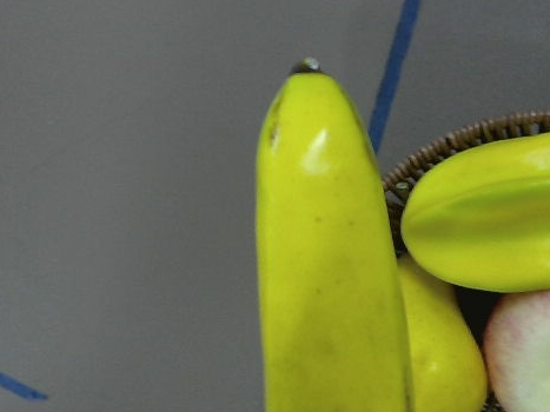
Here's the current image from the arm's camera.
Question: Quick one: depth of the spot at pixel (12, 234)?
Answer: About 419 mm from the camera.

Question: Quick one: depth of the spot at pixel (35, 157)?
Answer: About 410 mm from the camera.

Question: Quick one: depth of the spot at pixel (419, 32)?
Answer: About 312 mm from the camera.

